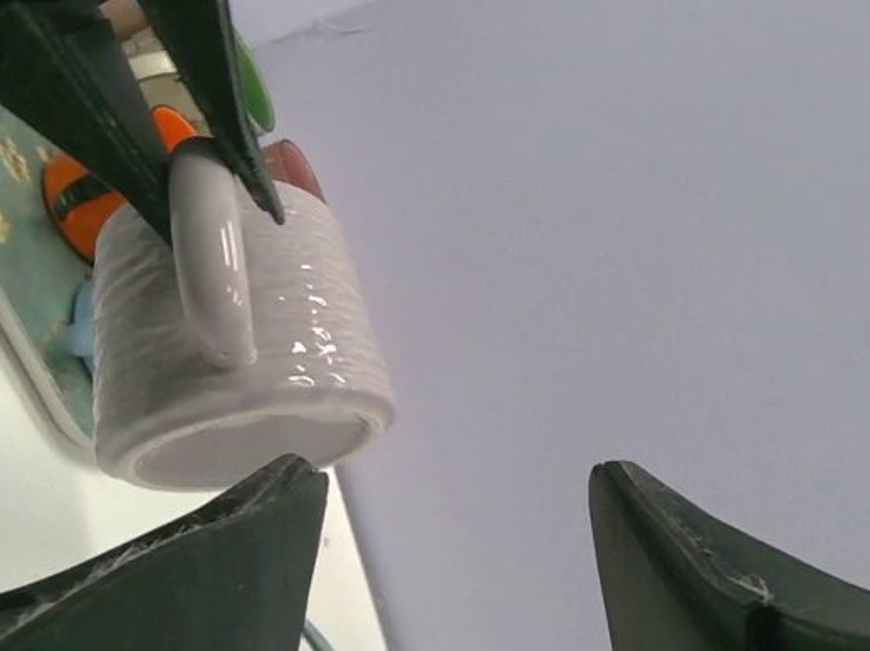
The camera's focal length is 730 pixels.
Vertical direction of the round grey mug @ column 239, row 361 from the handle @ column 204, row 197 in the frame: down
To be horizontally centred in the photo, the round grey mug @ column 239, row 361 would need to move right.
